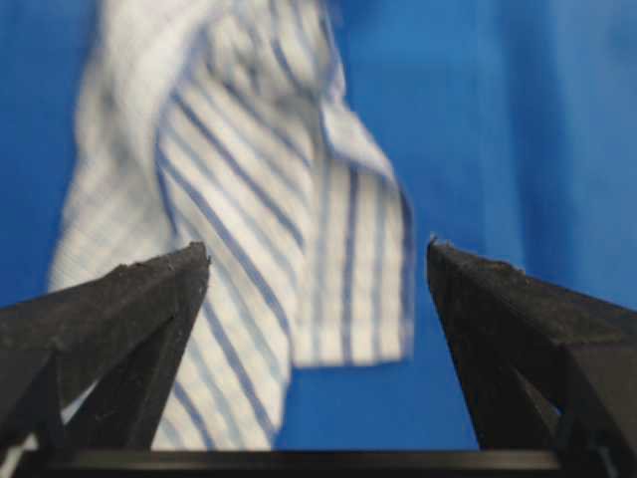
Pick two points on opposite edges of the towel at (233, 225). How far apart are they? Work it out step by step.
Actual size ≈ 17.4 cm
Endpoints: (62, 225), (411, 225)
Apparent size = 411 - 62 = 349 px
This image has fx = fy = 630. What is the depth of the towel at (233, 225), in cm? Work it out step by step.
Distance = focal length * actual size / apparent size = 630 * 17.4 / 349 = 31.4 cm
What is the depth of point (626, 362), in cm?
8.9
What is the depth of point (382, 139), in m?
0.330
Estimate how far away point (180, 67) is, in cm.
32.8
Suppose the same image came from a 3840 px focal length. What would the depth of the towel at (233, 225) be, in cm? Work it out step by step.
Distance = focal length * actual size / apparent size = 3840 * 17.4 / 349 = 191.4 cm
